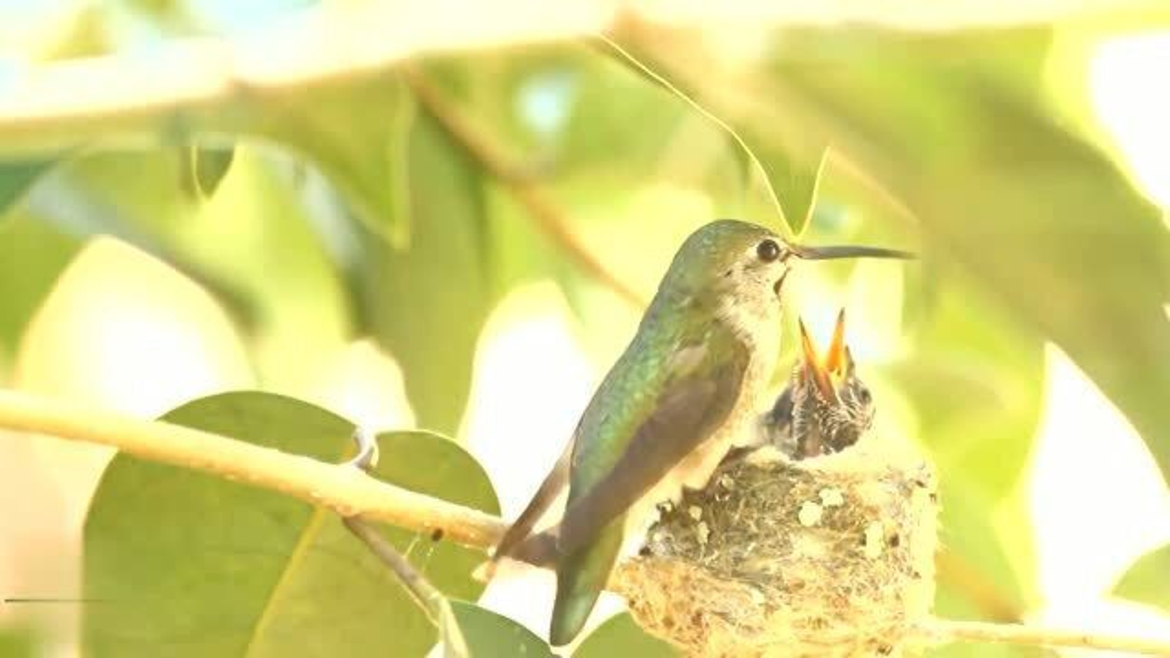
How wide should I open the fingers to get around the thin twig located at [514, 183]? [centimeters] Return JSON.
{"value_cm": 0.3}
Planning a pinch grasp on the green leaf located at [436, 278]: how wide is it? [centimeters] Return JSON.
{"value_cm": 2.2}
